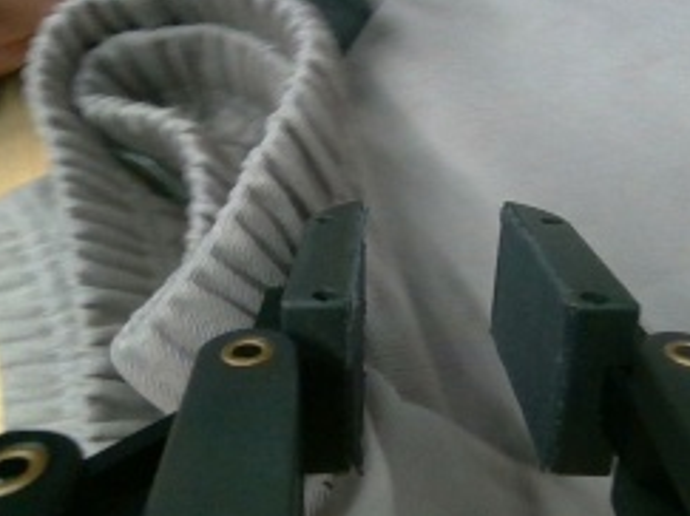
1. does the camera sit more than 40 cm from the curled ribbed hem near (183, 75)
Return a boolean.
false
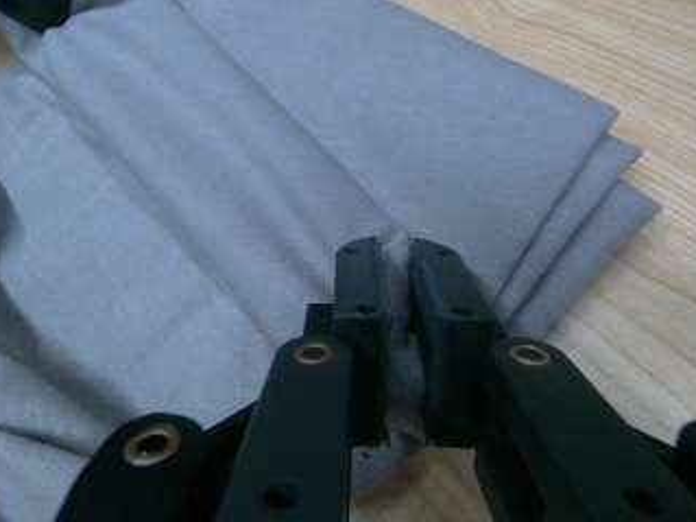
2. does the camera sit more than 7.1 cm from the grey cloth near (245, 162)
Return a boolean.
true
